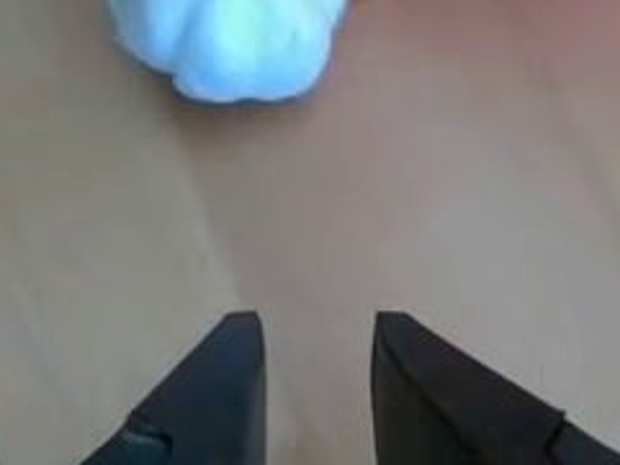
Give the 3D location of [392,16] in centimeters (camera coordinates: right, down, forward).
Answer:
(2.1, -5.7, 21.9)

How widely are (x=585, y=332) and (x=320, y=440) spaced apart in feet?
0.218

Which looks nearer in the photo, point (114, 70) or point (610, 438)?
point (610, 438)

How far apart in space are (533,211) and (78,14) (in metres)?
0.129

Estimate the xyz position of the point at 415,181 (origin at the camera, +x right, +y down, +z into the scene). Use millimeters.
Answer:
(26, -13, 209)

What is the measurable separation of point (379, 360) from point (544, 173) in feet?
0.397

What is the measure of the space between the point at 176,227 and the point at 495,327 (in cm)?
8.0

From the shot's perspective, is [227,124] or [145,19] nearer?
[145,19]

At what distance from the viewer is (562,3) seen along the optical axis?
0.719 ft

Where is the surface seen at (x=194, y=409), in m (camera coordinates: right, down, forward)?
(-0.011, 0.016, 0.076)

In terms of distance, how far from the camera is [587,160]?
20.9cm

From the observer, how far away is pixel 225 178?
8.24 inches

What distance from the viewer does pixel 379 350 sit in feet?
0.334

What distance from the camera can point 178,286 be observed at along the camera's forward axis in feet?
0.666

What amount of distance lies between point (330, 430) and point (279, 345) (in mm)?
23

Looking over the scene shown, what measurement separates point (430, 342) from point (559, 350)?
0.109 m

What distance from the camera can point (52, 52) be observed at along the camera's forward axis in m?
0.218

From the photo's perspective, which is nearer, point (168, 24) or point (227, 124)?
point (168, 24)

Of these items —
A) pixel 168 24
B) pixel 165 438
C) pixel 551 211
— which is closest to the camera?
pixel 165 438

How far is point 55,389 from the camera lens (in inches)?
7.77

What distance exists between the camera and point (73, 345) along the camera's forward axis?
20.0cm

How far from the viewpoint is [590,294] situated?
0.663 ft

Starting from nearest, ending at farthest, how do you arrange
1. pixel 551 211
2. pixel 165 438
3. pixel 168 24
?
1. pixel 165 438
2. pixel 168 24
3. pixel 551 211
